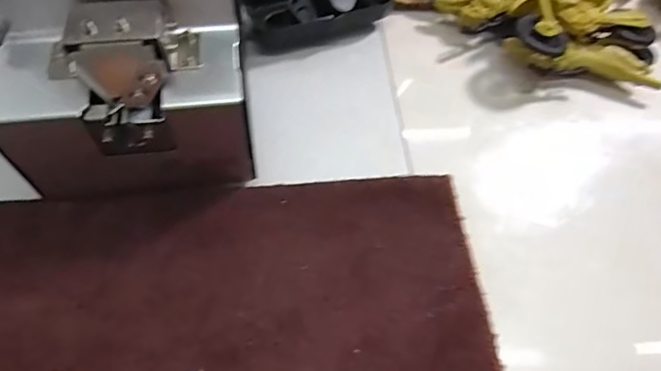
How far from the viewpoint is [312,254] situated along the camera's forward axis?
266 mm

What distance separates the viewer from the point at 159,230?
0.886 feet

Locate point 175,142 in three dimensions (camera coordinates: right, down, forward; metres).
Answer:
(-0.082, -0.023, 0.243)

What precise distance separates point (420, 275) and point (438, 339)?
0.034m

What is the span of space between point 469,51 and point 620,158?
0.138m

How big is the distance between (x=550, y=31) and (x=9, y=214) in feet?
1.177

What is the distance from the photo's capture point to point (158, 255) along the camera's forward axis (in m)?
0.262

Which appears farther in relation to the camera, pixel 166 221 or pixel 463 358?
pixel 166 221

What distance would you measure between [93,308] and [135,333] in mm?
29

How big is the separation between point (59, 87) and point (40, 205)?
0.087m

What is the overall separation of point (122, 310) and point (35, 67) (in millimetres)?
131

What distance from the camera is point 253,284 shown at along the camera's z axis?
0.844ft

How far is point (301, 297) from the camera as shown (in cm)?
25.4

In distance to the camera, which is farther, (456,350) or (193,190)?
(193,190)

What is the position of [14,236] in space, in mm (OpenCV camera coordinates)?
(-177, 28, 258)

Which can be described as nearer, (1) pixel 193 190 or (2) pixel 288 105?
(1) pixel 193 190

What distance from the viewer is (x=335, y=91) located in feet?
1.123

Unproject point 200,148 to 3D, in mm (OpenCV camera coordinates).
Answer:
(-70, -20, 251)

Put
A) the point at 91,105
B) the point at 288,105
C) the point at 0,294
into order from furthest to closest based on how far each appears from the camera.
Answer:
the point at 288,105
the point at 0,294
the point at 91,105

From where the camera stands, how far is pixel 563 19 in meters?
0.342

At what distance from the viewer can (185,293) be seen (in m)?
0.252

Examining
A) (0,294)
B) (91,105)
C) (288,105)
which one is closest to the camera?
(91,105)

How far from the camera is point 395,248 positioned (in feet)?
0.883
